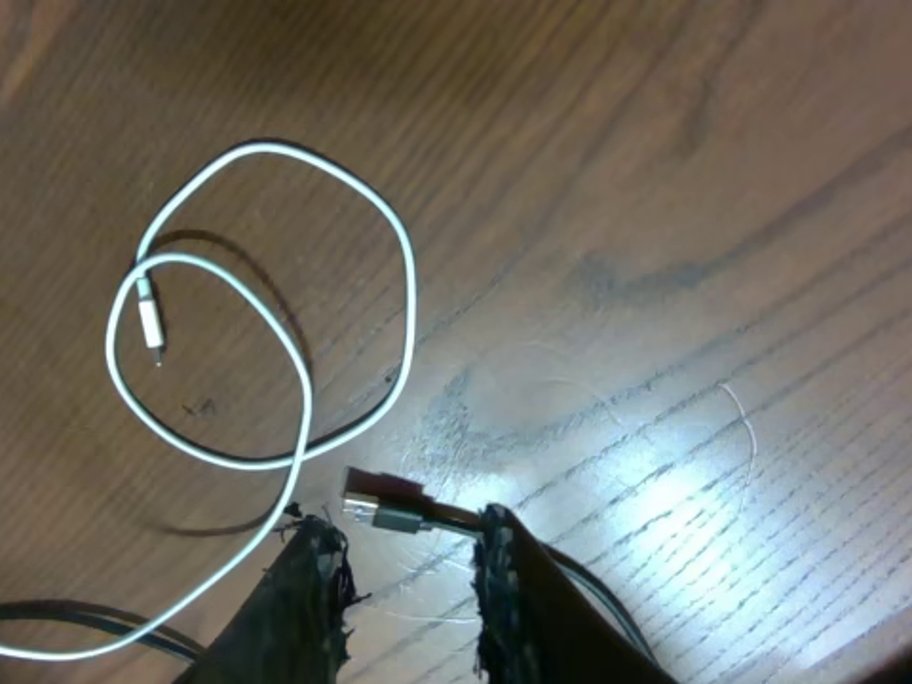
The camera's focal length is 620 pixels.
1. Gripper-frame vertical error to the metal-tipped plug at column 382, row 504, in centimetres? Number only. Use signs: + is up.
-8.3
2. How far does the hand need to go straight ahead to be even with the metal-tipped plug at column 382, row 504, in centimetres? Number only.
11.5
